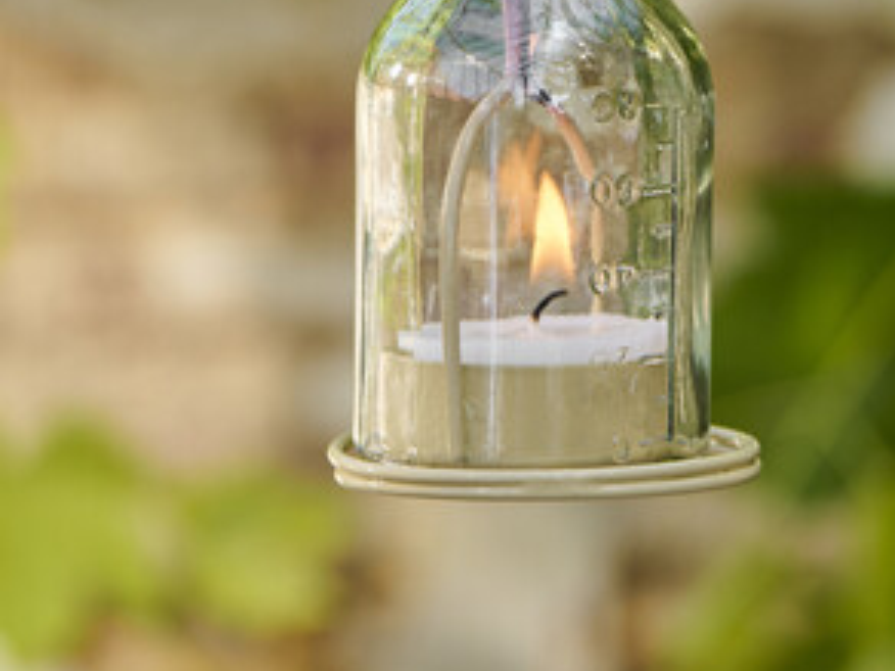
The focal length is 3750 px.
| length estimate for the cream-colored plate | 5 centimeters |
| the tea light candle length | 4 centimeters |
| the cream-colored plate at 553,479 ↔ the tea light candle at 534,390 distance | 2 centimeters |
